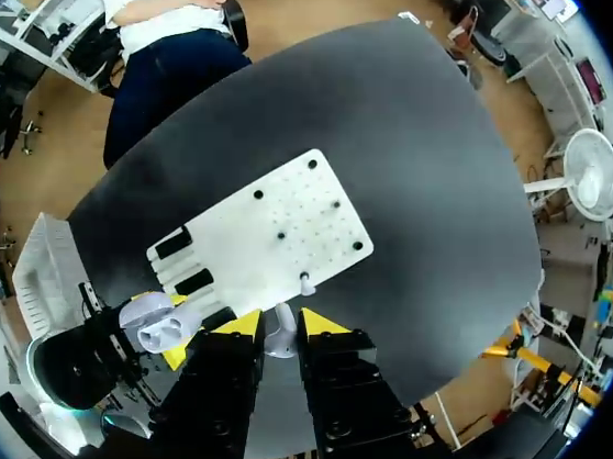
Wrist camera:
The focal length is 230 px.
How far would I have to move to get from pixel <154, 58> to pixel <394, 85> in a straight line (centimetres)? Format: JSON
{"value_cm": 70.5}

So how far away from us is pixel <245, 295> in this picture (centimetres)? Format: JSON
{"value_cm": 30.1}

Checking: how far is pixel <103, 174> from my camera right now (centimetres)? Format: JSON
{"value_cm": 103.2}

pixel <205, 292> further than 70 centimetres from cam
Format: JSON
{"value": false}

